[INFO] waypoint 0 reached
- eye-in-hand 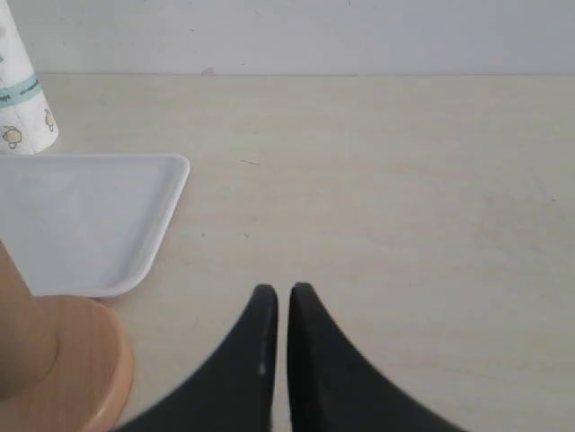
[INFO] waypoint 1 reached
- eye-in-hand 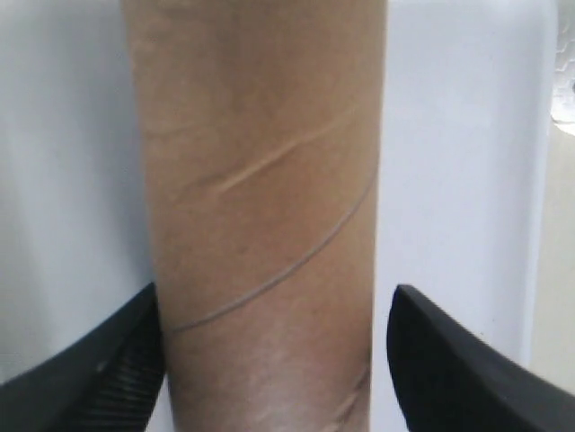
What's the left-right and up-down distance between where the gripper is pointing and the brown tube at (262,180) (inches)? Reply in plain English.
For a straight-on approach to the brown tube at (262,180), shift the end effector 0.2 inches to the left and 1.8 inches up.
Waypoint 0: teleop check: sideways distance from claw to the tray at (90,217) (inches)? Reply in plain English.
Lining my fingers up with the tray at (90,217) takes a sideways move of 7.0 inches to the left.
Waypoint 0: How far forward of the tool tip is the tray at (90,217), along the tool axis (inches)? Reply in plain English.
Moving straight along its axis, the tool tip reaches the level of the tray at (90,217) after 11.2 inches.
